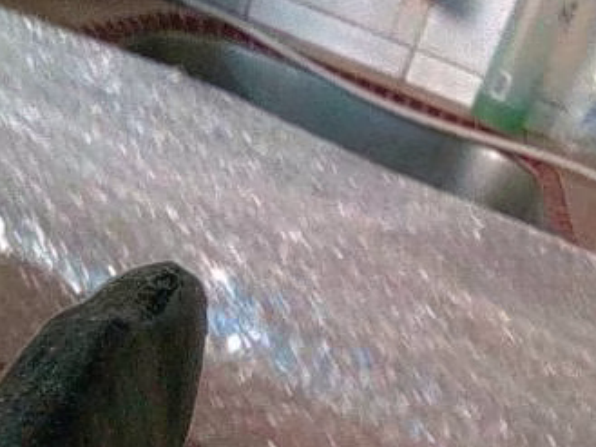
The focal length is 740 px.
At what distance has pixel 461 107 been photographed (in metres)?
0.80

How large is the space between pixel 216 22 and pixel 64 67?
0.40 m

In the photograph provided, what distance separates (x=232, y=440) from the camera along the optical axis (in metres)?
0.30

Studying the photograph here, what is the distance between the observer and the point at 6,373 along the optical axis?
0.237 ft

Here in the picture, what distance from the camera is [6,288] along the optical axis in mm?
311

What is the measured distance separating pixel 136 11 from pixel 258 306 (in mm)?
488

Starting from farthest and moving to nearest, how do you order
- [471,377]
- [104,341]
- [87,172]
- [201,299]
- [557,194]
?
[557,194] → [87,172] → [471,377] → [201,299] → [104,341]

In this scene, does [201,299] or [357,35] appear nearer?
[201,299]

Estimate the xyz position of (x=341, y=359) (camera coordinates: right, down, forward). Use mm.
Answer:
(17, 54, 287)

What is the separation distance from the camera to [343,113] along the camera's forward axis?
759mm

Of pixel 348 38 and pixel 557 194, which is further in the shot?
pixel 348 38

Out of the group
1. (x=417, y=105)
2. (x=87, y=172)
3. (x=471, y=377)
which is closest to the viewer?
(x=471, y=377)

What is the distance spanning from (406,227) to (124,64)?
182mm

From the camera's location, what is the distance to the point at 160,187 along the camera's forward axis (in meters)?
0.34

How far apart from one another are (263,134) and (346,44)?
45.6 cm

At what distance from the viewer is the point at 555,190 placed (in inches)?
24.75

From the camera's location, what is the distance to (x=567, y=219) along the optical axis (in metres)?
0.57

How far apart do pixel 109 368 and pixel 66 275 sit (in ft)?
0.78

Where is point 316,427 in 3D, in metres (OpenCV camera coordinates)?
(0.007, 0.082, 0.290)

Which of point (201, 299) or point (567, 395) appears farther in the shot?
point (567, 395)

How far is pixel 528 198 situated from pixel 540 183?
0.76 inches

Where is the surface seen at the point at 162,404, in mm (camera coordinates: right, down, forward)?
(-16, 21, 86)

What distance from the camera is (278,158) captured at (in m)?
0.39
